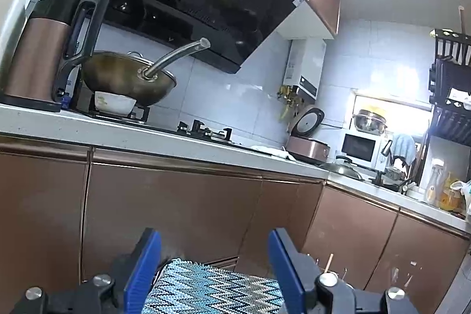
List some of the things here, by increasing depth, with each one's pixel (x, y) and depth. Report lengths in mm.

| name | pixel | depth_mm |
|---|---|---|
| black gas stove | [138, 116] | 801 |
| white plastic container | [414, 192] | 1236 |
| white microwave | [365, 149] | 1509 |
| white water heater | [304, 66] | 1548 |
| rice cooker | [299, 144] | 1655 |

